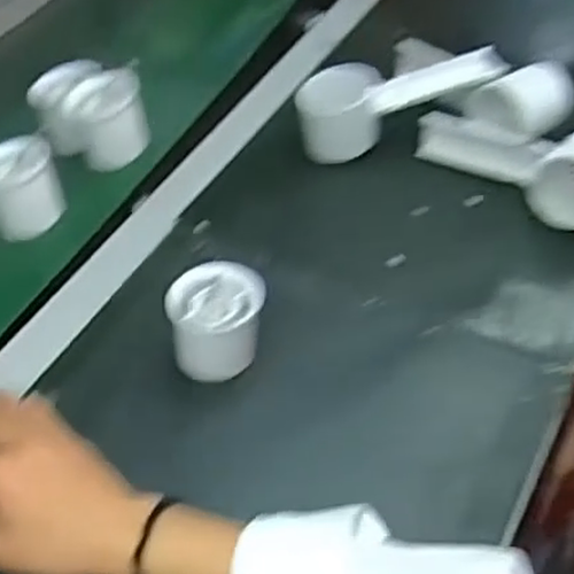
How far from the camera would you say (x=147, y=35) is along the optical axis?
1503 mm

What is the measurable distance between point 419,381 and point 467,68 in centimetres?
28.4

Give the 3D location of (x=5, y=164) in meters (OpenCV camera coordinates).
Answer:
(-0.217, -0.095, 0.599)

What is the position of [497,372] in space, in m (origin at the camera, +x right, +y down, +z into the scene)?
(0.136, 0.058, 0.544)

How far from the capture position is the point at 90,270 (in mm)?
598

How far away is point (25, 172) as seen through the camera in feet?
1.98

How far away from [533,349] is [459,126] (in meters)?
0.22

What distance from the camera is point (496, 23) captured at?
129.6 centimetres

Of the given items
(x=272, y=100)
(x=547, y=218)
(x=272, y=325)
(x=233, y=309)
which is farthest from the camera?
(x=272, y=100)

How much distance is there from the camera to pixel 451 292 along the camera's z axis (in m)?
0.59

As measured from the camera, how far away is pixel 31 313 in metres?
0.57

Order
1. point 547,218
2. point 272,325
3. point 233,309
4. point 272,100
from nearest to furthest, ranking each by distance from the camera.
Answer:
point 233,309 → point 272,325 → point 547,218 → point 272,100

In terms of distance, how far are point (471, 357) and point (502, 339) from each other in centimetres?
2.4

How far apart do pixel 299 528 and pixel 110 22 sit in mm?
1276

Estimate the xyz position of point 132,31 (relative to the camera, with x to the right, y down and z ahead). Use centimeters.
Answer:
(-28.8, -46.8, 148.8)

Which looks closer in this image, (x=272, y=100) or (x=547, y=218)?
(x=547, y=218)

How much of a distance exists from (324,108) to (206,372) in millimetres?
261

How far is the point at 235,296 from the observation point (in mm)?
516

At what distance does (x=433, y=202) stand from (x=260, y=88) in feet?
0.68

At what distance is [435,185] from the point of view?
67.8 centimetres

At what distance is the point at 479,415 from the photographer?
1.736 feet

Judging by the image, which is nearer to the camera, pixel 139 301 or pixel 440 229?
pixel 139 301

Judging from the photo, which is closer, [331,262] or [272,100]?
[331,262]
